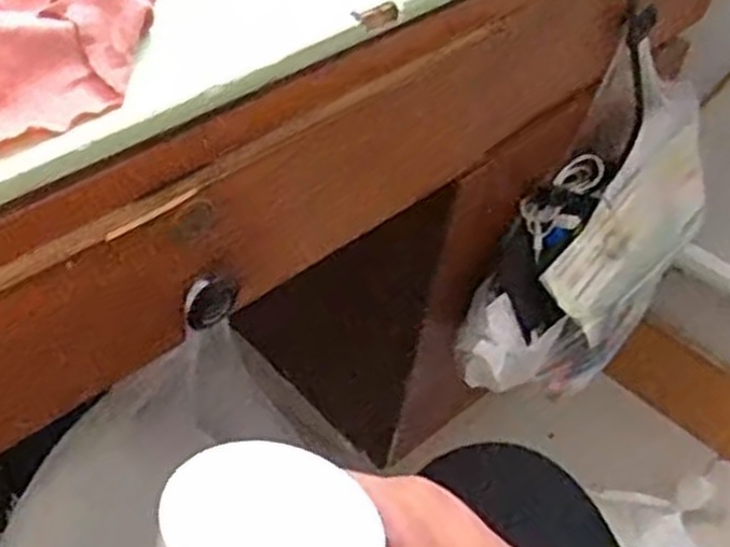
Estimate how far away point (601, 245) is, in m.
0.657
